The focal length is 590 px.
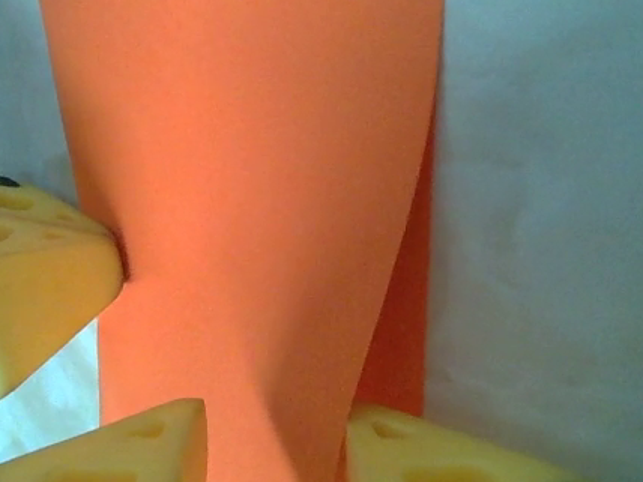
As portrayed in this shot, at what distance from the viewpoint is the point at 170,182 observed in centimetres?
12.1

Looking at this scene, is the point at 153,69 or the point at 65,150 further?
the point at 65,150

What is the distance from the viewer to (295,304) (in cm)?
10.7

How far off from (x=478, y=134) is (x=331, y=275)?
3.5 cm

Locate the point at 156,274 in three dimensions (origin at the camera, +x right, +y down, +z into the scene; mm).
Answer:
(-38, 8, 134)

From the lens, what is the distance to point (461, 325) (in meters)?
0.087

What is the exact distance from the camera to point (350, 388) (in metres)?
0.103

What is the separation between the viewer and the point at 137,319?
0.146 m

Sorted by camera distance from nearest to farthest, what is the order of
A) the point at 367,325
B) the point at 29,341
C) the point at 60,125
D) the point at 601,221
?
the point at 601,221
the point at 367,325
the point at 29,341
the point at 60,125

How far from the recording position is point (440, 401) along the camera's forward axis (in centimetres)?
9.3

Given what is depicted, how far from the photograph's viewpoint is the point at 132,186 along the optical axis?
130mm

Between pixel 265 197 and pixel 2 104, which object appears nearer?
pixel 265 197

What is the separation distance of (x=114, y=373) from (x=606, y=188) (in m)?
0.135

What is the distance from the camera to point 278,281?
0.108m

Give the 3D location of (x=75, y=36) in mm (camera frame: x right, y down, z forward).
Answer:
(-56, -47, 128)

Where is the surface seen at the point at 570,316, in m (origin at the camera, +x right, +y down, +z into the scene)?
(0.031, 0.009, 0.076)

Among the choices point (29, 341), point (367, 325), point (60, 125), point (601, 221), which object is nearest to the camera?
point (601, 221)

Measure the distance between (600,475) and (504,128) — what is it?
1.82 inches

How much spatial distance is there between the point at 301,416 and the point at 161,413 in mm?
36

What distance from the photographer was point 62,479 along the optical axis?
0.069 m

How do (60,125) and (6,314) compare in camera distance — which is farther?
(60,125)

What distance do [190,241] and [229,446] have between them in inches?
1.88

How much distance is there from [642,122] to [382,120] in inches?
1.28
